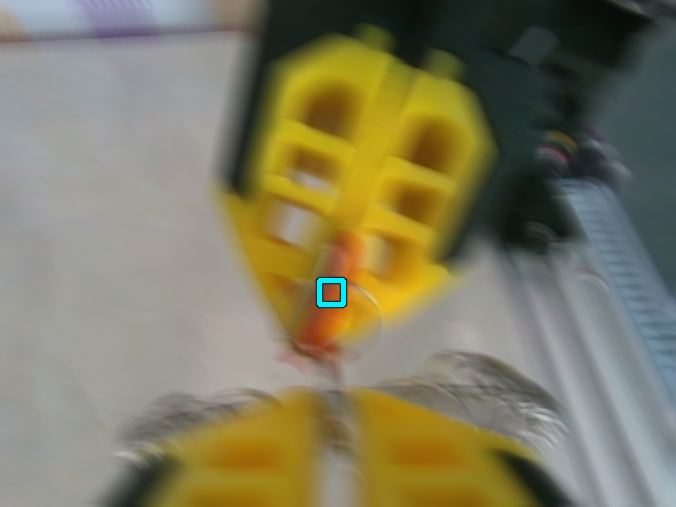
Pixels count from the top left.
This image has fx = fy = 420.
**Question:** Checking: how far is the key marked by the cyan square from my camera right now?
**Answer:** 0.080 m

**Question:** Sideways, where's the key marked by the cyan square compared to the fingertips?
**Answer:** 0.001 m left

